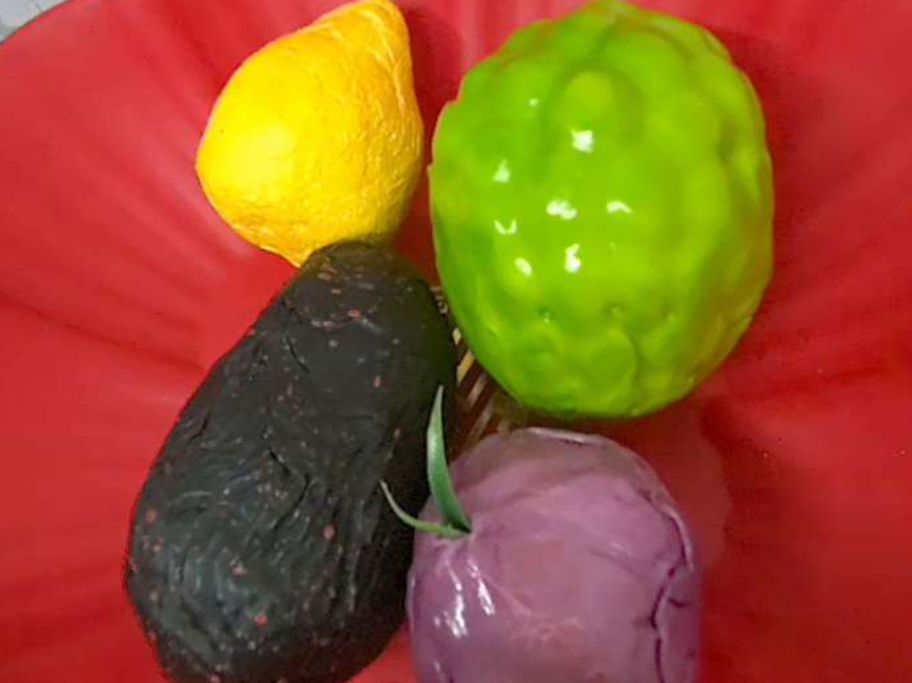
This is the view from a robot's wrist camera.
- real distance the bumpy green ball at 604,181 to the purple fruit at 551,605: 6.4 centimeters.
- the bumpy green ball width (real): 5.9 centimeters.
